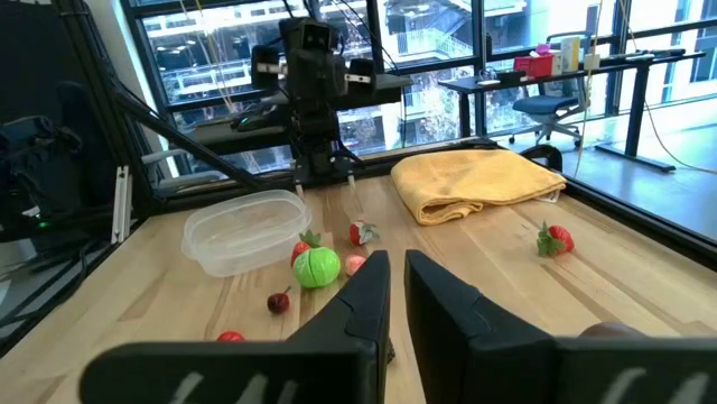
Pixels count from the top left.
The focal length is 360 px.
> If a scanner read the photo column by column starting from the right, which would it reach first: the green ball or the small strawberry at (556, 242)?
the small strawberry
> Which side, right or left, should the arm veer to avoid clipping the small strawberry at (556, 242)?
left
